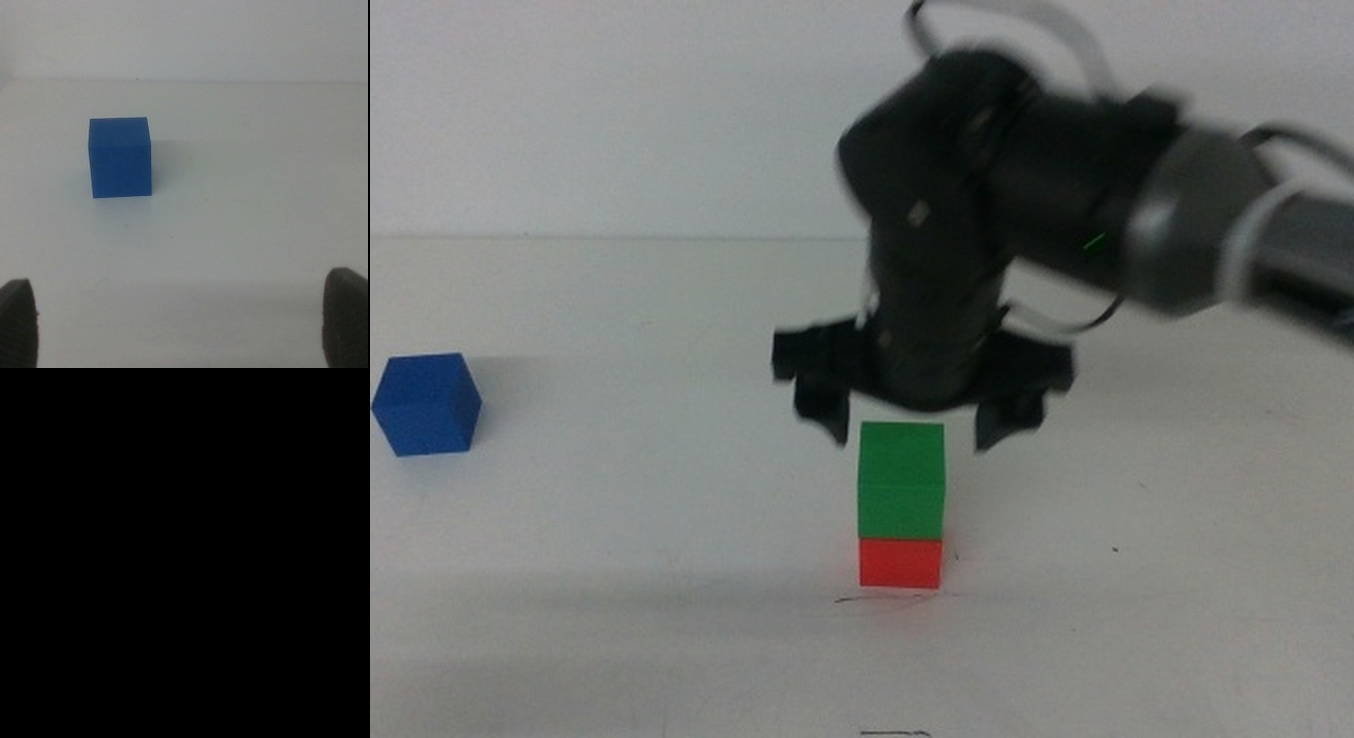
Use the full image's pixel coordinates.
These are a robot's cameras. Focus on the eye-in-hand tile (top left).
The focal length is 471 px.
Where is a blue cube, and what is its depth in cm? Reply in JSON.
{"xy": [119, 157], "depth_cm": 37.9}
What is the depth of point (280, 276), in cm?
32.9
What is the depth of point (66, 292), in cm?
31.6
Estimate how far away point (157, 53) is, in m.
0.61
